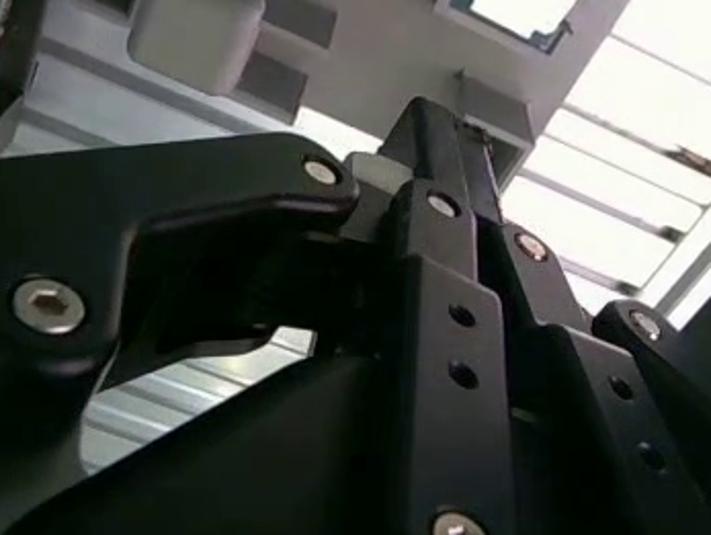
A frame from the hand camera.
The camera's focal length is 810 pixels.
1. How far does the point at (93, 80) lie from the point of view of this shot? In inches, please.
The camera is separated from the point at (93, 80) by 14.7 inches.
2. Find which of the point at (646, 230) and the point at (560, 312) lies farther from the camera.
Of the pair the point at (646, 230) and the point at (560, 312), the one farther out is the point at (646, 230).
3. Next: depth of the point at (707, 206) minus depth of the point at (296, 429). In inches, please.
The point at (707, 206) sits deeper in the scene than the point at (296, 429), by 12.5 inches.
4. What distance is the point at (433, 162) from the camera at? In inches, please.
As far as I can tell, the point at (433, 162) is 5.5 inches from the camera.
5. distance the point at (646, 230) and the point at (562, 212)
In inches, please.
Taking depth into account, the point at (646, 230) and the point at (562, 212) are 1.8 inches apart.
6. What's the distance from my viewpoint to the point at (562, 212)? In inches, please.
The distance from the camera to the point at (562, 212) is 15.8 inches.
